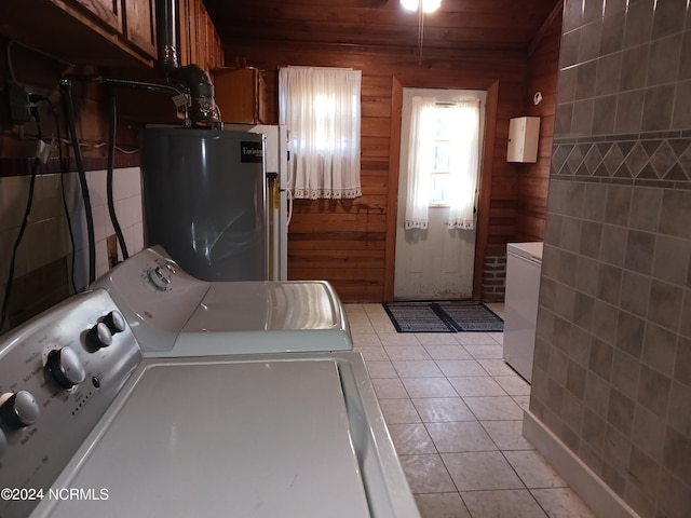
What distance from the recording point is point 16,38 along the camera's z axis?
1360 mm

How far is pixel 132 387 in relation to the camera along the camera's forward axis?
3.34 feet

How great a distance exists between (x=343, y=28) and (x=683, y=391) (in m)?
3.60

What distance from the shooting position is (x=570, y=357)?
7.13 feet

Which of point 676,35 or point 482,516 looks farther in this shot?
point 482,516

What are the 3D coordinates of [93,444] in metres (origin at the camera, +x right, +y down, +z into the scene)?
(-0.40, 0.29, 0.82)

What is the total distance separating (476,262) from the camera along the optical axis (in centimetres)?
486

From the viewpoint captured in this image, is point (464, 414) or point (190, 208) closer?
point (190, 208)

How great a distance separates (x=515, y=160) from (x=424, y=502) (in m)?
3.20

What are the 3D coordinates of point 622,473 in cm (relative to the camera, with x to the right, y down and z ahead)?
(101, 78, 187)

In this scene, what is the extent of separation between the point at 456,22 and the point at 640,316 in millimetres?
3196

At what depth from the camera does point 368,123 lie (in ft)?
14.6

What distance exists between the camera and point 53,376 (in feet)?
2.76

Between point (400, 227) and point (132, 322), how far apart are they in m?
3.72

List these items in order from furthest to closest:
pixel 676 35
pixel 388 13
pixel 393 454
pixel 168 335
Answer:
pixel 388 13
pixel 676 35
pixel 168 335
pixel 393 454

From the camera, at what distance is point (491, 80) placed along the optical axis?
451 cm

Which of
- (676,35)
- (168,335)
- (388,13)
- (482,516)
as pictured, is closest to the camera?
(168,335)

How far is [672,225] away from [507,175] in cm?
316

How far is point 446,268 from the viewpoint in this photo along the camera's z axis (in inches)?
193

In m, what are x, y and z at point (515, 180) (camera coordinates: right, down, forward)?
(1.56, -0.72, 4.70)

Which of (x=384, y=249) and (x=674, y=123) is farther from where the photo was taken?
(x=384, y=249)

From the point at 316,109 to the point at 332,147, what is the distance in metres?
0.34

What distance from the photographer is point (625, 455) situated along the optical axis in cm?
185
